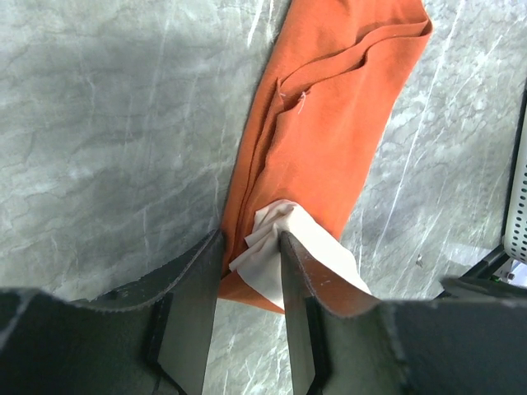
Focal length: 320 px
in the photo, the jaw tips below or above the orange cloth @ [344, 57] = below
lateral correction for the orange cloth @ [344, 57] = right
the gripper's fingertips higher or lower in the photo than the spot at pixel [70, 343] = higher
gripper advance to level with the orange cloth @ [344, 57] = 7 cm
